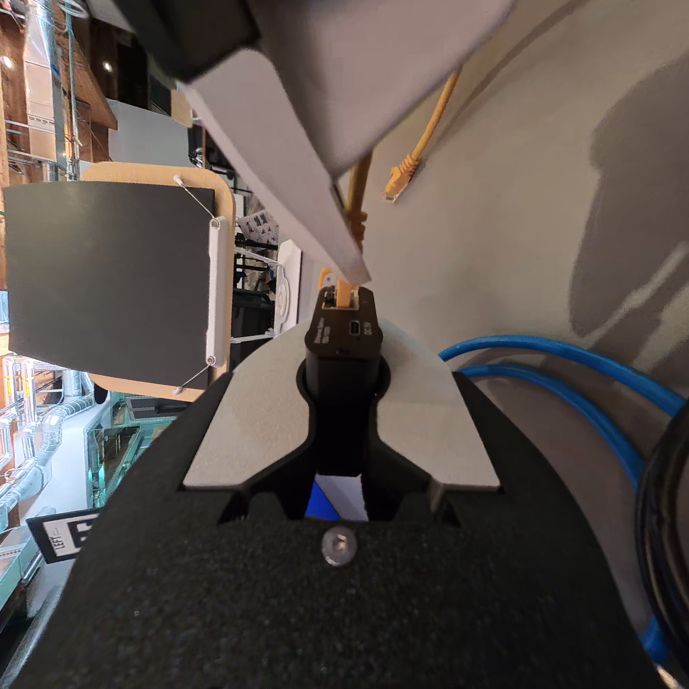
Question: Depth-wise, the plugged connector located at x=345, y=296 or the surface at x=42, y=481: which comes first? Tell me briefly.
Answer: Should be the plugged connector located at x=345, y=296.

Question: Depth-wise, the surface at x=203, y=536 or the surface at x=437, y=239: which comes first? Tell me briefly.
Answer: Should be the surface at x=203, y=536.

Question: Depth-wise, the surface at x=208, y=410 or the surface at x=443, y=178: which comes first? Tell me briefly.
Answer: Should be the surface at x=208, y=410.

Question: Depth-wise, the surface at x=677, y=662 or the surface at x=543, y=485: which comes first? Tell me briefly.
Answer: Should be the surface at x=543, y=485.

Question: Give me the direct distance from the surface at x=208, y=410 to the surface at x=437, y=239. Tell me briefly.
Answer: Looks like 178 mm.

